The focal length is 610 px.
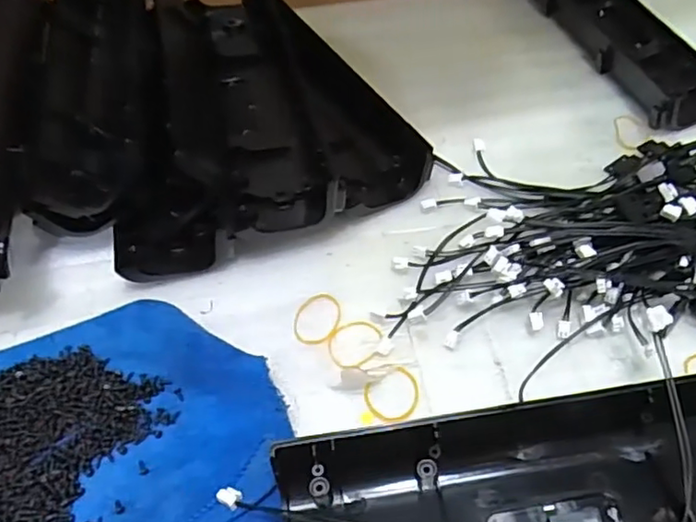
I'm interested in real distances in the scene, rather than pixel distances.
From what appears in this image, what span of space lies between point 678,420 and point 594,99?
0.908 ft

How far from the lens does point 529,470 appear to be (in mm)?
291

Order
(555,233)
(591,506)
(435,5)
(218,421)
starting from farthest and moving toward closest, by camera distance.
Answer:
(435,5)
(555,233)
(218,421)
(591,506)

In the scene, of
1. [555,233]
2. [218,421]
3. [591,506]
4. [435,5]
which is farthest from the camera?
[435,5]

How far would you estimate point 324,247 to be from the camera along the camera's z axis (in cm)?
38.8

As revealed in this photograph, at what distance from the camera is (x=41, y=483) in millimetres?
298

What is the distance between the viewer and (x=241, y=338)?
345 millimetres

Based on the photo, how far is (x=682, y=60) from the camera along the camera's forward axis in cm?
44.9

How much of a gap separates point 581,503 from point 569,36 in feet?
1.25

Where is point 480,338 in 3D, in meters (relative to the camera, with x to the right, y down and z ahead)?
(0.076, 0.044, 0.340)

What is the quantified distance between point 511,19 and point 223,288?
0.35 meters

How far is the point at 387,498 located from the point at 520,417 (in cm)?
7.9

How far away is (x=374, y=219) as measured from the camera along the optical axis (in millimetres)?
396

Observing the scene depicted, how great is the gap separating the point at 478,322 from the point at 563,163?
0.14m

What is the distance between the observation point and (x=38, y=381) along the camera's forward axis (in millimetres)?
331

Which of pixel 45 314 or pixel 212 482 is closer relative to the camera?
pixel 212 482

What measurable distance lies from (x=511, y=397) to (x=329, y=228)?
157 mm

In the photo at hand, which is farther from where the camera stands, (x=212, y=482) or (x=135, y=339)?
(x=135, y=339)

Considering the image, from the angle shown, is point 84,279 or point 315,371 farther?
point 84,279

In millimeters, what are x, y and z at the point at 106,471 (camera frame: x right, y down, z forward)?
(-117, 102, 304)

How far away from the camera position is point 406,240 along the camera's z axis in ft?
1.25

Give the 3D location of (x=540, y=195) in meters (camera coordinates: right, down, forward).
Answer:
(0.127, -0.043, 0.391)

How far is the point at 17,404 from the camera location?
1.061ft
